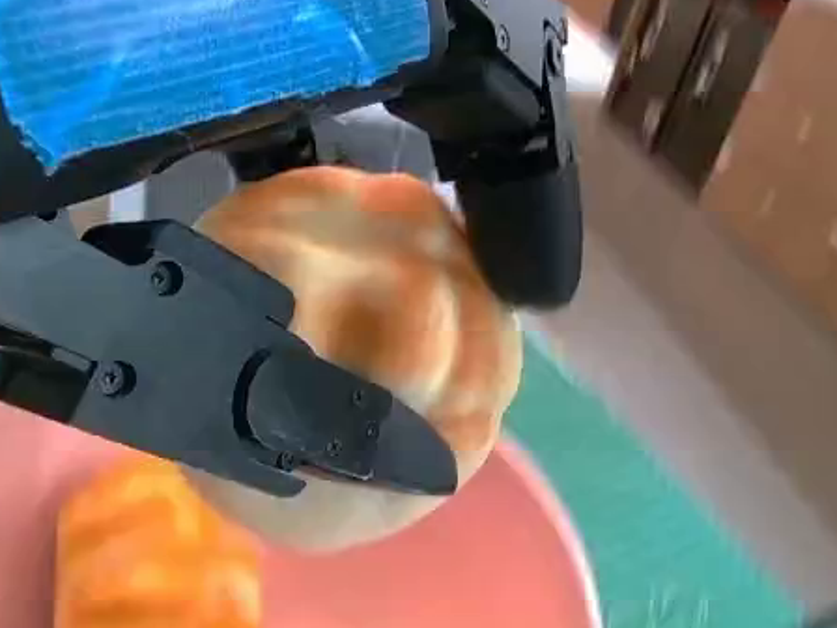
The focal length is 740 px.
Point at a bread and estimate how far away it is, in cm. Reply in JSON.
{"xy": [157, 574], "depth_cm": 20.6}
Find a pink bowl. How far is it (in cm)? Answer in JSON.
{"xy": [460, 617], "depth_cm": 24.8}
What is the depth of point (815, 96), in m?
2.068
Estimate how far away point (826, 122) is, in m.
2.031
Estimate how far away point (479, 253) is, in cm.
14.9
